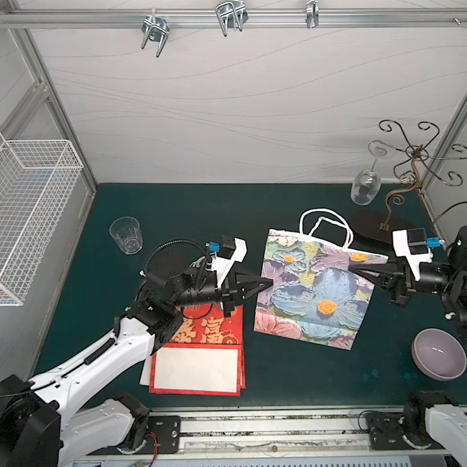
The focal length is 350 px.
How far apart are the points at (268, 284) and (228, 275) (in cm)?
8.9
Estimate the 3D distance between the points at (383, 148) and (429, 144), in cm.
13.8
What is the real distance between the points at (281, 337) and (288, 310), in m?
0.077
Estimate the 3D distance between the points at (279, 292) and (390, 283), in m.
0.207
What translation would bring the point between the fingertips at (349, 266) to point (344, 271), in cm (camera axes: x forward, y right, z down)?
1.7, -0.3, 1.2
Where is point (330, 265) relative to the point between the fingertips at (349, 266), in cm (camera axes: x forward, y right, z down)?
1.1, -3.2, 0.0
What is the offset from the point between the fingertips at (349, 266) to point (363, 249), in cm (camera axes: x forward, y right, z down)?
-3.4, 1.3, -3.3
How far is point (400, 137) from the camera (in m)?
0.909
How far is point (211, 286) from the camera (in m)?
0.641
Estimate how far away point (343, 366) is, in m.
0.845
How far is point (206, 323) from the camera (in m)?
0.879
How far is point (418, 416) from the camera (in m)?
0.667
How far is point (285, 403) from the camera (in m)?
0.795
